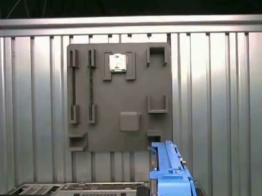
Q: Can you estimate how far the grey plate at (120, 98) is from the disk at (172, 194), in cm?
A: Straight-line distance, the disk at (172, 194) to the grey plate at (120, 98): 40.0 cm.
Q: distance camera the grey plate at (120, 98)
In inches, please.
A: The grey plate at (120, 98) sits 20.2 in from the camera.
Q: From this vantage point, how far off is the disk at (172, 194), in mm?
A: The disk at (172, 194) is at a depth of 118 mm.
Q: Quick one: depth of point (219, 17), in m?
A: Along the camera's viewing axis, point (219, 17) is 0.511 m out.
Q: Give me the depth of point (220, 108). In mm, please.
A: Point (220, 108) lies at roughly 509 mm from the camera.
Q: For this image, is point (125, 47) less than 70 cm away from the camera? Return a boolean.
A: True
